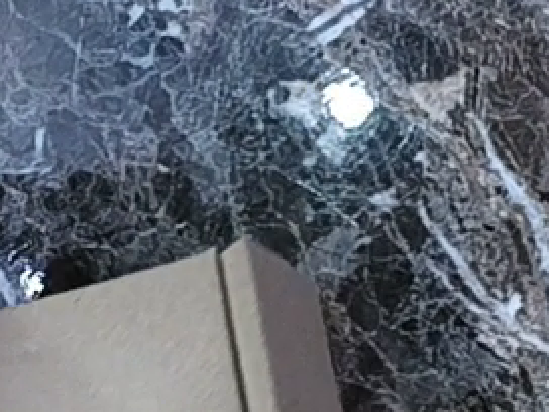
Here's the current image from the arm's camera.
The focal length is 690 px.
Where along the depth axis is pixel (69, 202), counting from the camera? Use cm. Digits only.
19.4

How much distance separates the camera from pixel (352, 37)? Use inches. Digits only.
7.0

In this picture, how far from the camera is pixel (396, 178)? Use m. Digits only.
0.165

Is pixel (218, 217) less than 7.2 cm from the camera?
No

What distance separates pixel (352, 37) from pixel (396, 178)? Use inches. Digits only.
1.6

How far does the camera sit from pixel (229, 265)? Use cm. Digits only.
11.8

